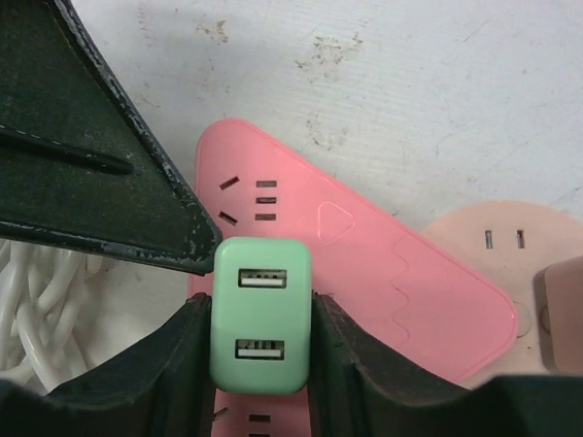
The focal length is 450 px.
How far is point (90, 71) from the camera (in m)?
0.115
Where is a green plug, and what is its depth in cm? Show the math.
Location: (262, 282)
Edge pixels: (258, 393), (263, 238)
Apparent size = sqrt((263 - 258)^2 + (393 - 238)^2) = 155 px
True size: about 3.9 cm
Distance from the camera = focal length * true size / apparent size = 450 * 3.9 / 155 = 11.3 cm
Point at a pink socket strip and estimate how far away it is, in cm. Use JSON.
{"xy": [425, 304], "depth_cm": 15.1}
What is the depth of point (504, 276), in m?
0.180
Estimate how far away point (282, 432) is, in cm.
15.3
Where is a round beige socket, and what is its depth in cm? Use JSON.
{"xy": [508, 237], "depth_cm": 18.3}
